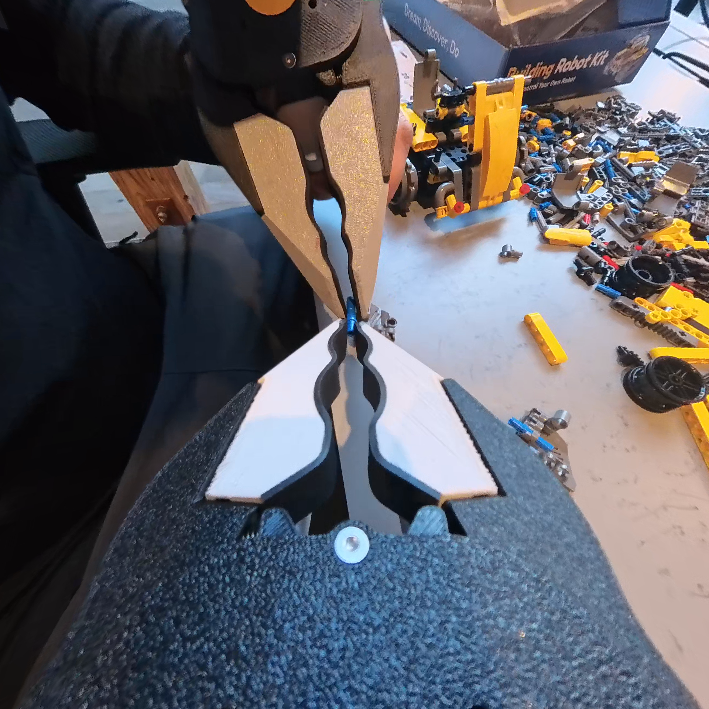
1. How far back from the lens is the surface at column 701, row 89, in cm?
40.9 centimetres
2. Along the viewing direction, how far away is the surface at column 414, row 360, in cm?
10.7 centimetres
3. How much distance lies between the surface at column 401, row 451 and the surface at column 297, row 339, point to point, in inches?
10.4 inches
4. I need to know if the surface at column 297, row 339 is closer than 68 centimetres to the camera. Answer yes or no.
Yes
